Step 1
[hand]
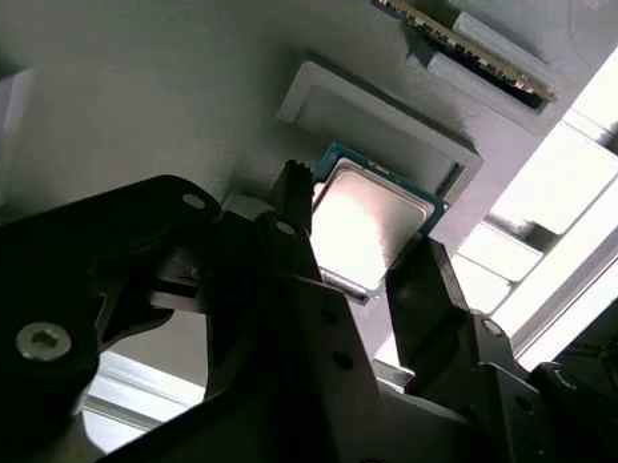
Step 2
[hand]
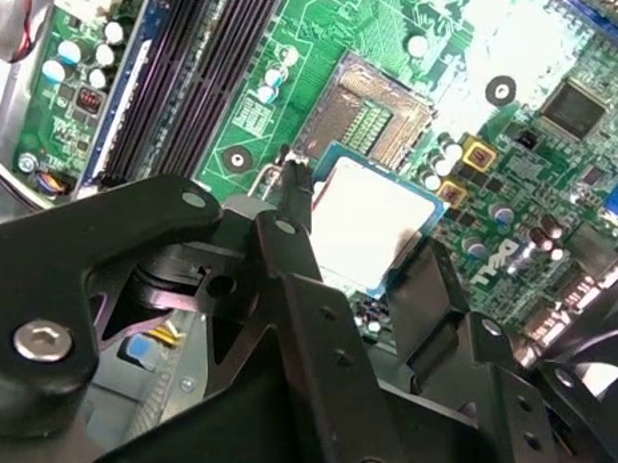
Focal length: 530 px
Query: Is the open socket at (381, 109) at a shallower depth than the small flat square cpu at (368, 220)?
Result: no
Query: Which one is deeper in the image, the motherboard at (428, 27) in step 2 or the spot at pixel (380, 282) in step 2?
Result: the motherboard at (428, 27) in step 2
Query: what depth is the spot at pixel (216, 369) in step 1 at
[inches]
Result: 3.9 inches
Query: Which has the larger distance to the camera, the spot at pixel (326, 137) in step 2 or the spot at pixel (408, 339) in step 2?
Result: the spot at pixel (326, 137) in step 2
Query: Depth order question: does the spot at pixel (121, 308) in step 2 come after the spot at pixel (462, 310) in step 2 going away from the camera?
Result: no
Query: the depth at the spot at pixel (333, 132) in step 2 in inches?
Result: 8.2 inches
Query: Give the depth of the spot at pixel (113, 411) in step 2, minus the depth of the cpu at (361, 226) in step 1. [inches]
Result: 5.0 inches
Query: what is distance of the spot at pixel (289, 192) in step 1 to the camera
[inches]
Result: 5.4 inches
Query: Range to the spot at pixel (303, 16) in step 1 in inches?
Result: 5.7 inches
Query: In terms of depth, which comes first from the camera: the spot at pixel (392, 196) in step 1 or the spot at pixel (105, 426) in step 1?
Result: the spot at pixel (392, 196) in step 1
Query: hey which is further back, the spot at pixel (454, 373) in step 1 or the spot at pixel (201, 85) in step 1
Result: the spot at pixel (201, 85) in step 1
